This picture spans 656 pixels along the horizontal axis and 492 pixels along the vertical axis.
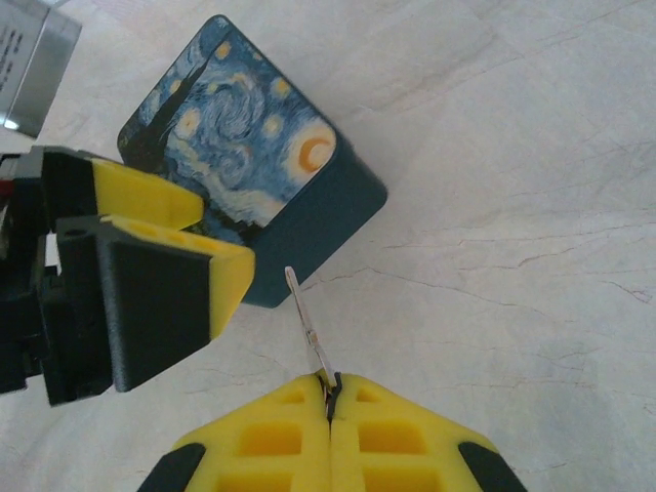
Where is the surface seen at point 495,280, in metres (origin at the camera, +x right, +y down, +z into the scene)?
(0.097, 0.018, 0.225)

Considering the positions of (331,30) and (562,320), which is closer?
(562,320)

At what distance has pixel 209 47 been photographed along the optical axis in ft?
0.91

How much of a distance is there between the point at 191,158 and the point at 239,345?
0.458ft

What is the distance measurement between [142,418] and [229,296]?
0.797 feet

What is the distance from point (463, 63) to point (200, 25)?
0.30 metres

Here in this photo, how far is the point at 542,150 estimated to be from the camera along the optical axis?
0.23 m

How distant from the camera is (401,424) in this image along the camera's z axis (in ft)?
0.23

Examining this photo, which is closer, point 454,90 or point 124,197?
point 124,197

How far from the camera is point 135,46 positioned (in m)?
0.48

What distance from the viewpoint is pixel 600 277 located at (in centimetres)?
20.1

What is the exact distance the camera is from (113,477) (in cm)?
33.2

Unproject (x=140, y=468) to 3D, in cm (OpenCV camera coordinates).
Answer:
(-14.6, 17.7, 32.0)

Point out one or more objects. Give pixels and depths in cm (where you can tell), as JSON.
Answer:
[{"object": "thin silver key", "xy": [308, 323]}, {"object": "tin", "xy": [246, 155], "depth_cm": 23.8}]

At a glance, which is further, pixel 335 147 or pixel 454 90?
pixel 454 90

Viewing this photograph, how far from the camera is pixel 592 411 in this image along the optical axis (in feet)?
0.62

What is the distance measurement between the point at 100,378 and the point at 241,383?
0.16 meters

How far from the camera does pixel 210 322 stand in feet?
0.50
